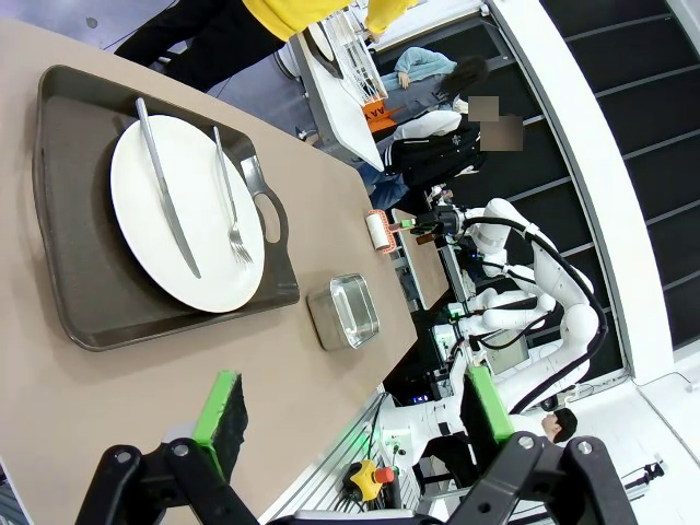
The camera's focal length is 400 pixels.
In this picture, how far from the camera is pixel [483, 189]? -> 4472 millimetres
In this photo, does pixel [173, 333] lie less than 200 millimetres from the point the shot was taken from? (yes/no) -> no
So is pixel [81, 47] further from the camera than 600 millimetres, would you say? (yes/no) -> no
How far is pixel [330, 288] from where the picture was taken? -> 642 millimetres
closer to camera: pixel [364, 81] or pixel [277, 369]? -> pixel [277, 369]
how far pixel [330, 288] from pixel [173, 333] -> 321 millimetres
